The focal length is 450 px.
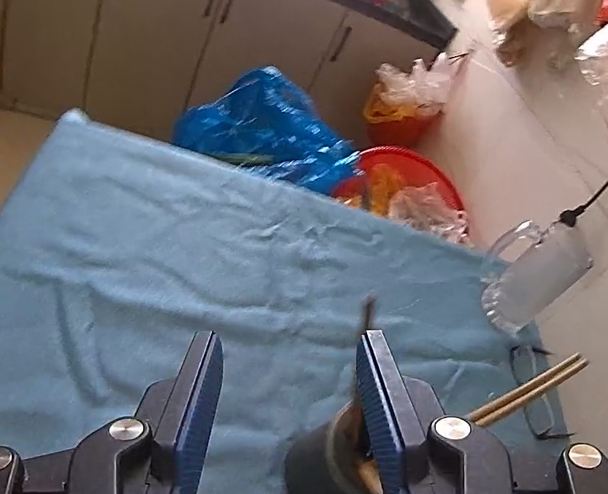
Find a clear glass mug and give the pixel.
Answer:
(539, 278)

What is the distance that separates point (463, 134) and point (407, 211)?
33.5 cm

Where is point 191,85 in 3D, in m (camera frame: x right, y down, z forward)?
(-0.366, -0.527, 1.367)

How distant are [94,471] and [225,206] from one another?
44.4 centimetres

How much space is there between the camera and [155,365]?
0.34m

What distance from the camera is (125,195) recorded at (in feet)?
1.45

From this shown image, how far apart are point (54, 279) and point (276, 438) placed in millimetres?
233

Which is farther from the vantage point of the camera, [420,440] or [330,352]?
[330,352]

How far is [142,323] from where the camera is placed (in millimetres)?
363

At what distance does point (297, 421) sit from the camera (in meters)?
0.37

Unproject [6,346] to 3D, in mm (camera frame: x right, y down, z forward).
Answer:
(-232, 81, 291)

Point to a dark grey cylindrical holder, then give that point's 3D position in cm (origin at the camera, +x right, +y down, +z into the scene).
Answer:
[322, 471], at (1.3, 15.3, 27.9)

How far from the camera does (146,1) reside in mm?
1141

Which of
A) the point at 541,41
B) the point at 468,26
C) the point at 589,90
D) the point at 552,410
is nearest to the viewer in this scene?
the point at 552,410

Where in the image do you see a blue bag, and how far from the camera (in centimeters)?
[266,128], 85.2 centimeters

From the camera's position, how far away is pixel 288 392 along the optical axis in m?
0.38

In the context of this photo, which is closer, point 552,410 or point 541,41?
point 552,410

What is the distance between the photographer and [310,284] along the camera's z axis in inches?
18.81

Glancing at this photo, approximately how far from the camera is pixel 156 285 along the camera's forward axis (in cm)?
39.3

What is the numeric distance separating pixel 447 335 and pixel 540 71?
711mm
